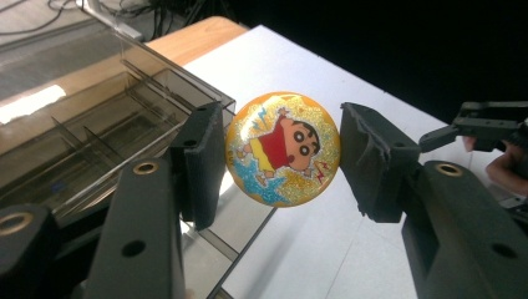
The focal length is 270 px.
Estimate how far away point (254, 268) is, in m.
0.227
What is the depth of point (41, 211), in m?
0.060
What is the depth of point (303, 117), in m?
0.093
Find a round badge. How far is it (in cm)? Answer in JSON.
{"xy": [283, 146], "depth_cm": 9.3}
